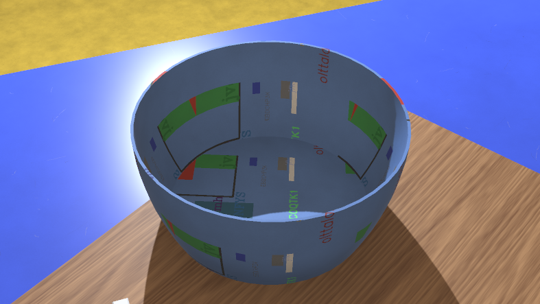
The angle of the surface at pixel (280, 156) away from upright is 90 deg.
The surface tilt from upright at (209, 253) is 14 deg.
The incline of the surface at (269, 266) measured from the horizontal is 75 deg.
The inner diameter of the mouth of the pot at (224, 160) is 17.6 centimetres.
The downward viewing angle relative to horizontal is 42 deg.
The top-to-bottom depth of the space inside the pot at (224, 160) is 7.8 centimetres.
